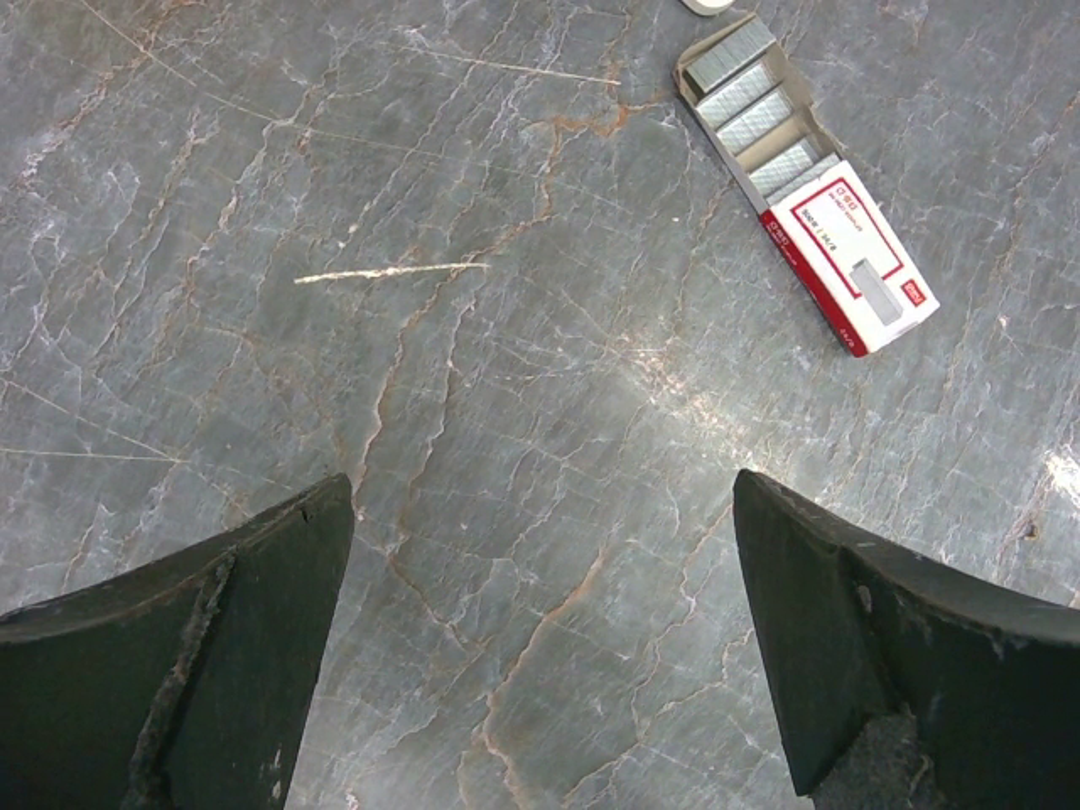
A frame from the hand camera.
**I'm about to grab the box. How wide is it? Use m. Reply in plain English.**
The width of the box is 0.040 metres.

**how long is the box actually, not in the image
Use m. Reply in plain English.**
In real life, the box is about 0.136 metres long.

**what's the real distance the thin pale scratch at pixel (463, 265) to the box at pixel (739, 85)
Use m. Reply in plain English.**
The box at pixel (739, 85) lies at a distance from the thin pale scratch at pixel (463, 265) of about 0.132 metres.

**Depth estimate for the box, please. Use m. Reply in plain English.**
The box appears at a camera distance of 0.260 metres.

